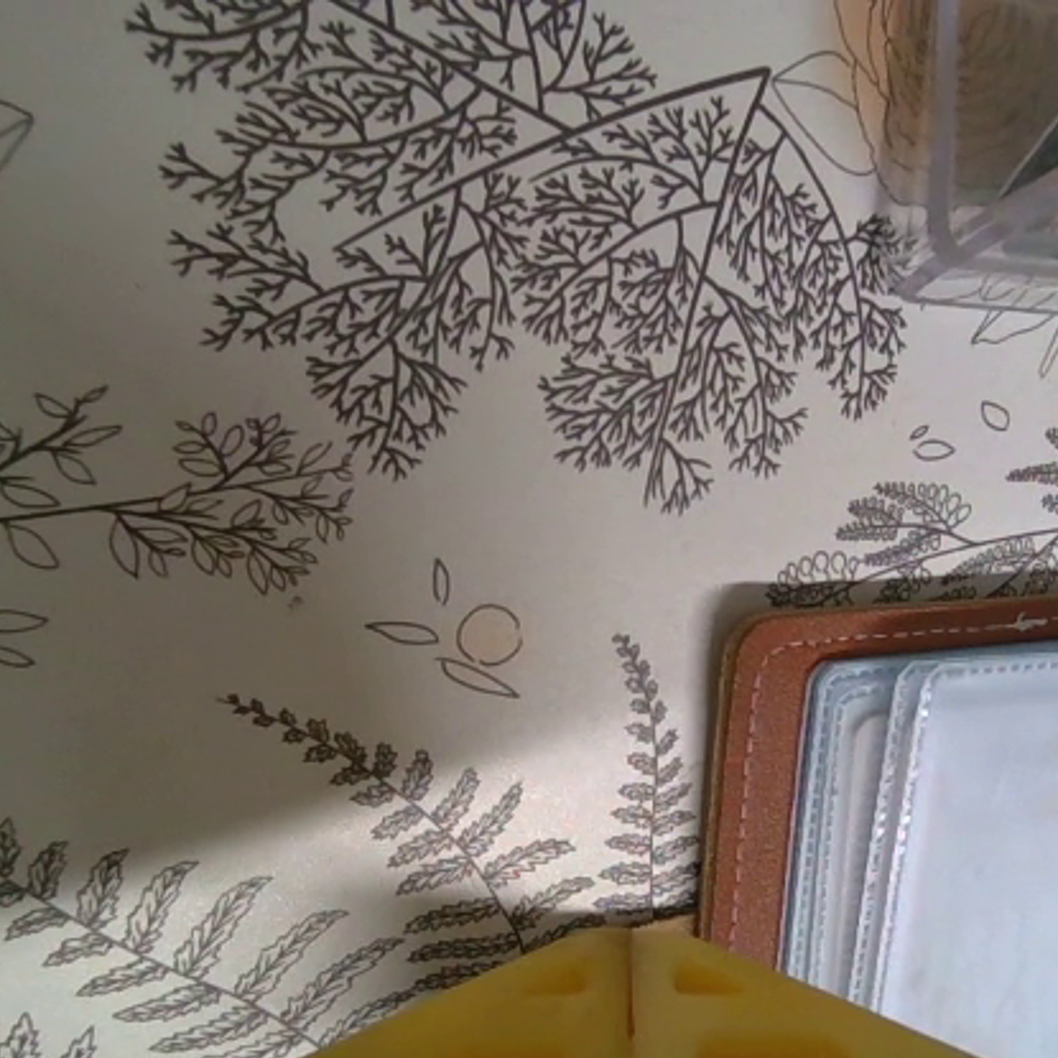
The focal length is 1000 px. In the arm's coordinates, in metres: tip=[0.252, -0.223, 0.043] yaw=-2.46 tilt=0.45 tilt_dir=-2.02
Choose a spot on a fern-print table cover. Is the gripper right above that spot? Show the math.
Fern-print table cover: pixel (314, 396)
Spot straight below the gripper: (528, 838)
Error right in the image ~ -0.020 m
Error up in the image ~ 0.053 m
Image right, in the arm's axes = (cos(yaw), sin(yaw)) = (cos(-2.46), sin(-2.46)) = (-0.777, -0.630)
Image up, in the arm's axes = (-sin(yaw), cos(yaw)) = (0.630, -0.777)
Move = error right * image right + error up * image up = -0.020 * (-0.777, -0.630) + 0.053 * (0.630, -0.777) = (0.049, -0.029) m
Target = tip + move = (0.252, -0.223) + (0.049, -0.029) = (0.301, -0.252) m
Distance to move = sqrt(0.049**2 + (-0.029)**2) = 0.057 m
Lined up (within 0.02 m)? 0.057 >= 0.02, so no
